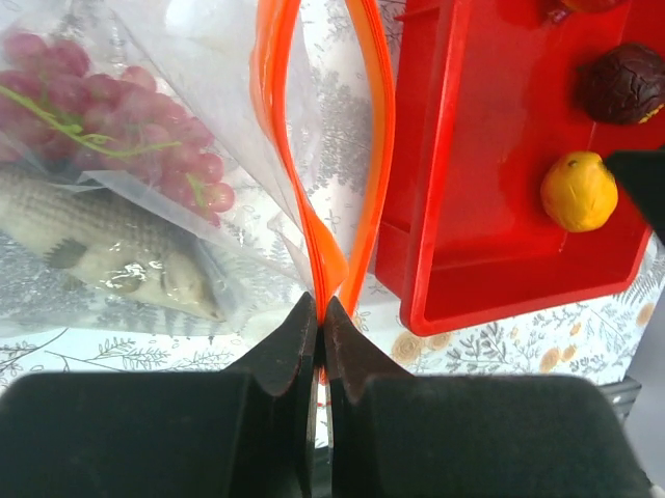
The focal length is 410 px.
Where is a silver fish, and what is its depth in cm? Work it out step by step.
Pixel: (90, 233)
Opposite edges: (96, 287), (125, 200)
Size in the image = √((125 - 96)² + (287 - 200)²) = 92 px
Actual size ≈ 5.6 cm
Distance from the camera = focal length · actual size / size in the image = 410 · 5.6 / 92 = 25.0 cm
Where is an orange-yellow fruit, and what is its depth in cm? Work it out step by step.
Pixel: (578, 189)
Opposite edges: (558, 161), (600, 227)
Size in the image = √((600 - 558)² + (227 - 161)²) = 78 px
Actual size ≈ 7.6 cm
Distance from the camera = focal length · actual size / size in the image = 410 · 7.6 / 78 = 39.9 cm
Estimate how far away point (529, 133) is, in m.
0.381
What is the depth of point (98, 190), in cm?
23.4
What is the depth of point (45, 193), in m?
0.225
